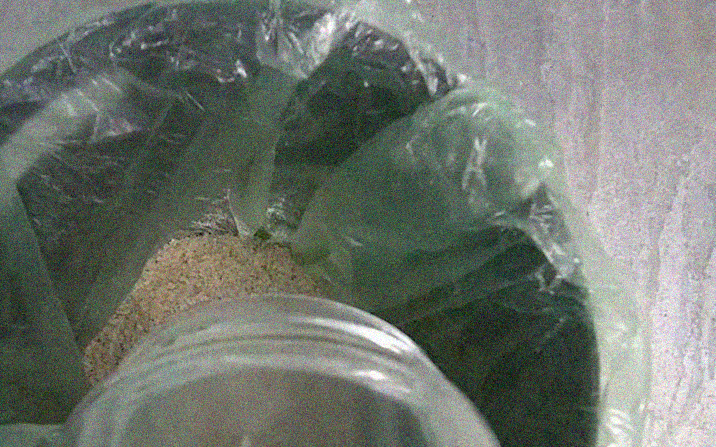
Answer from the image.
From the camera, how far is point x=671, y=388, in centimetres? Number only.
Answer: 45.6
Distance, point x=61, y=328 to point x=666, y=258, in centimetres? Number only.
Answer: 43.5
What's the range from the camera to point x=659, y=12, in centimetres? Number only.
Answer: 53.3
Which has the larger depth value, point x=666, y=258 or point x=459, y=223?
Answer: point x=666, y=258
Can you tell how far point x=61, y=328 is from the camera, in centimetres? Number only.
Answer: 21.4
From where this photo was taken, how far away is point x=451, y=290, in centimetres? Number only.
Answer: 21.6
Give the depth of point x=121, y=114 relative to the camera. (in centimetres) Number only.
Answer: 17.5
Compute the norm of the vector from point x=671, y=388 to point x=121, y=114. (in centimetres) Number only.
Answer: 43.5
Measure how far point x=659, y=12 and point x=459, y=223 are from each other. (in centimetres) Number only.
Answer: 42.0
